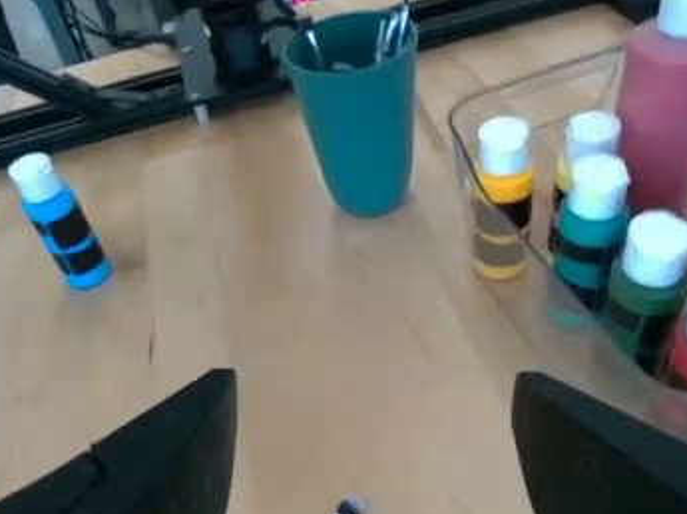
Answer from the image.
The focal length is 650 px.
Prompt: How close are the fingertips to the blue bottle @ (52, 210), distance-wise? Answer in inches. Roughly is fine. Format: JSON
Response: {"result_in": 15}

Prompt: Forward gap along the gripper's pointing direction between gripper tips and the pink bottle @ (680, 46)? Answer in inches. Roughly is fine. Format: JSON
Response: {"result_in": 9}

